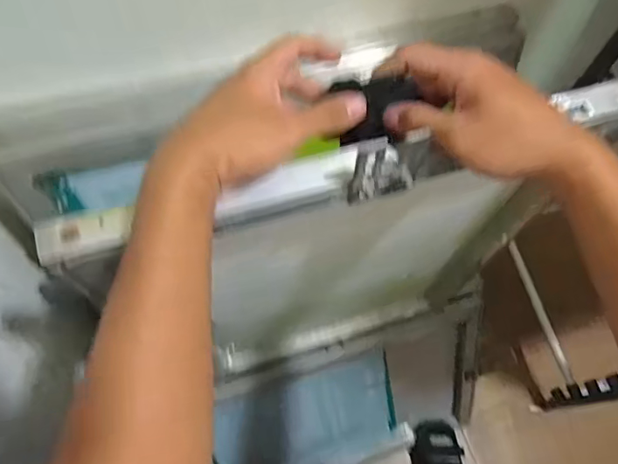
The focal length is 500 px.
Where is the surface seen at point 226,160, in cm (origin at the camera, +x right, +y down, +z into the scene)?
(-4.8, -4.2, 29.4)

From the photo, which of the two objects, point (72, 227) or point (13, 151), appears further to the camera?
point (13, 151)

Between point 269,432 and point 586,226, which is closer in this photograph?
point 586,226

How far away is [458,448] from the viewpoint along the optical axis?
122.5cm

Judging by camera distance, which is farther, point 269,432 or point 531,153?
point 269,432

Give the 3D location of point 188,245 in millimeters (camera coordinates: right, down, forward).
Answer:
(-69, 8, 289)

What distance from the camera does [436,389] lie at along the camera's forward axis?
5.266 ft

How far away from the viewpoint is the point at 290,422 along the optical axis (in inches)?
43.89

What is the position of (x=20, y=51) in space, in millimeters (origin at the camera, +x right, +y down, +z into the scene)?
(-316, -198, 561)

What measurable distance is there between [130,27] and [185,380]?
19.17 inches

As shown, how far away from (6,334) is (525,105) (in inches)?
24.96

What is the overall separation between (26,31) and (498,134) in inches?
20.50

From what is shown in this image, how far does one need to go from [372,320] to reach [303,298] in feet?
1.078

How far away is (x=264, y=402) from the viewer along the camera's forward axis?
42.47 inches

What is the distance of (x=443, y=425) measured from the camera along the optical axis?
1.232 metres

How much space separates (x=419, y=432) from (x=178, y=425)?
1106 mm

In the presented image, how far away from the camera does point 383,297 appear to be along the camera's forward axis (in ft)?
2.903

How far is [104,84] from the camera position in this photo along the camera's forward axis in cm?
62.8

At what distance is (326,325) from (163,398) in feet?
2.192

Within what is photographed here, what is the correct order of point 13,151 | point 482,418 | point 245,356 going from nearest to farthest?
point 13,151, point 245,356, point 482,418

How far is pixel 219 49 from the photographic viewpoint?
2.108 ft

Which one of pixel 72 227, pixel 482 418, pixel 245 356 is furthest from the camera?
pixel 482 418

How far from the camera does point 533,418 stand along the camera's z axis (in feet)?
4.197
